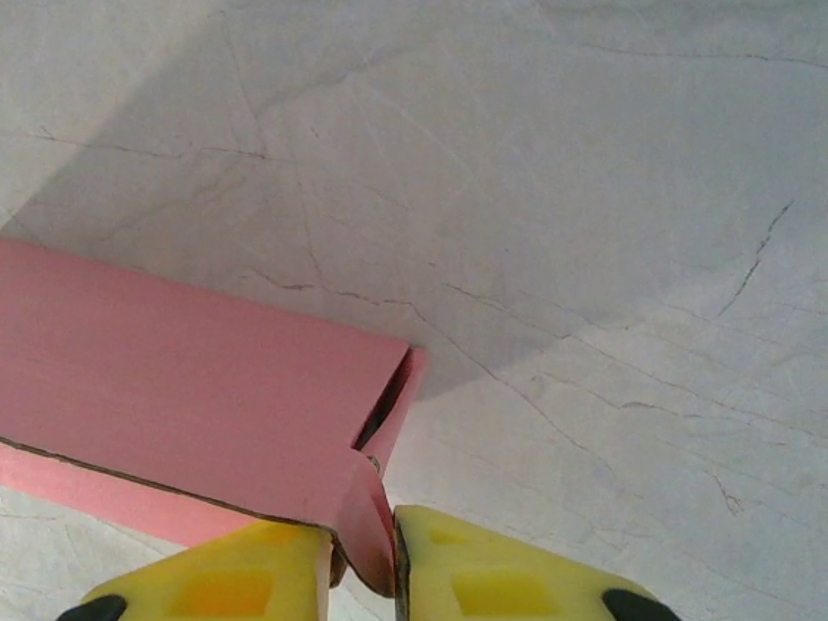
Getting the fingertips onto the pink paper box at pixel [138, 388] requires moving 4.8 centimeters to the left, 0.4 centimeters up and 3.7 centimeters forward.
